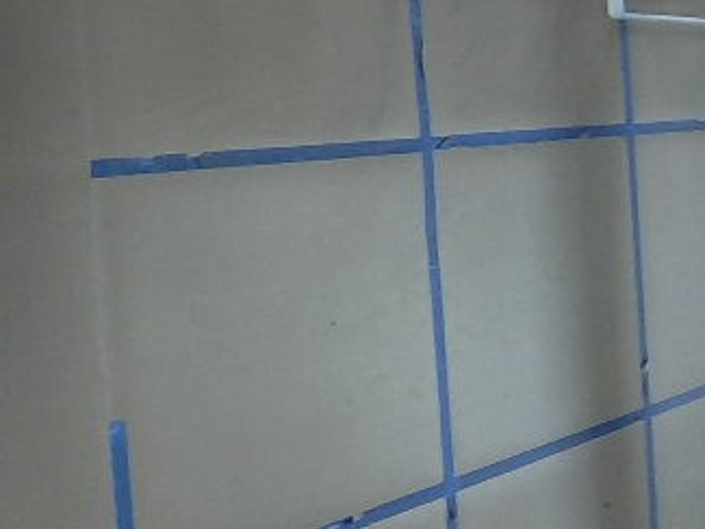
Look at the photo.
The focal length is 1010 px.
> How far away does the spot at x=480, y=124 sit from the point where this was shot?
Roughly 0.727 meters.
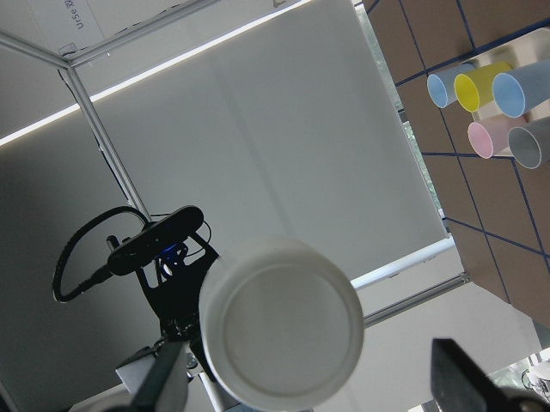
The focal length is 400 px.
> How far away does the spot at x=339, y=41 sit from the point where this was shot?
Roughly 2.213 meters.
